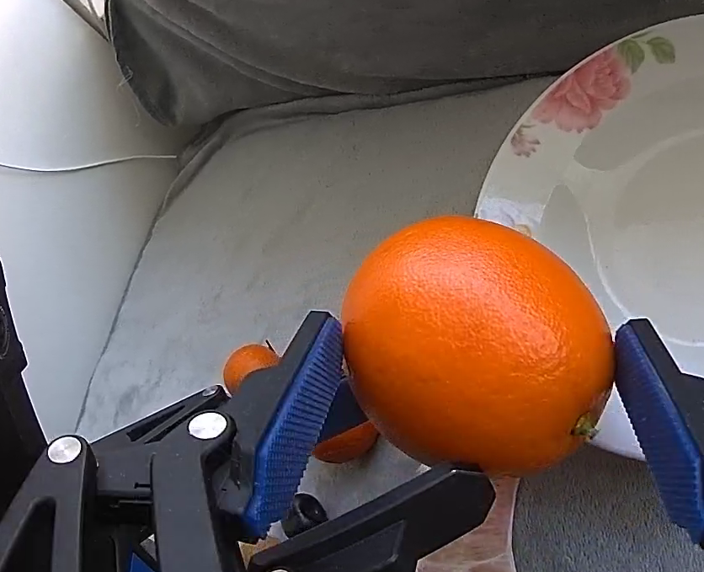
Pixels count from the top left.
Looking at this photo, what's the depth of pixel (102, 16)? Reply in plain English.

44.4 centimetres.

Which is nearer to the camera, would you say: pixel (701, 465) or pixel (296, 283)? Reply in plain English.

Pixel (701, 465).

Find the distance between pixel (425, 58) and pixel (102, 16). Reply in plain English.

I'd say 37.9 centimetres.

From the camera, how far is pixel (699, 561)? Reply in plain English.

It's about 11.9 centimetres away.

